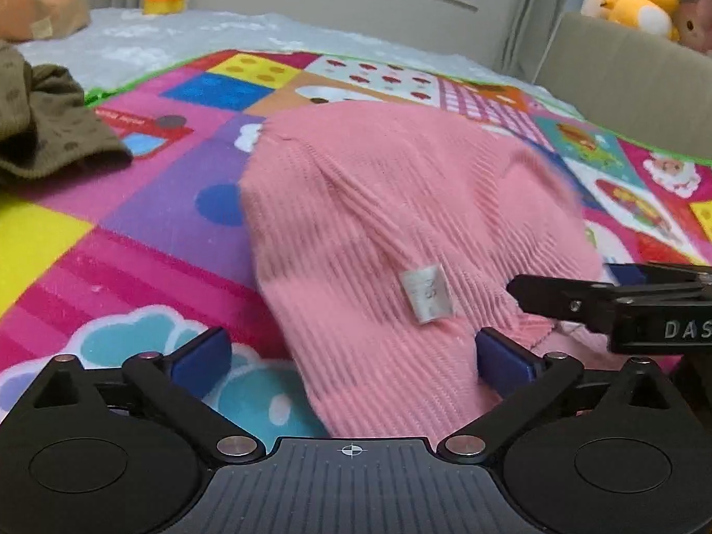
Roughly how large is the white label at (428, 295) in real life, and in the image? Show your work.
Physical span ≈ 1.8 cm
Edge pixels: (420, 268), (436, 320)
Span in pixels = √((436 − 420)² + (320 − 268)²) = 54 px
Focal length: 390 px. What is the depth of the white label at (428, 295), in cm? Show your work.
Depth = focal length × physical span / span in pixels = 390 × 1.8 / 54 = 13.0 cm
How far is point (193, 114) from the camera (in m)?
0.31
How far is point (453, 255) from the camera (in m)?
0.13
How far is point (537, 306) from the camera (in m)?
0.14
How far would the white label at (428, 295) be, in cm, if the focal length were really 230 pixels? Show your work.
Depth = focal length × physical span / span in pixels = 230 × 1.8 / 54 = 7.7 cm
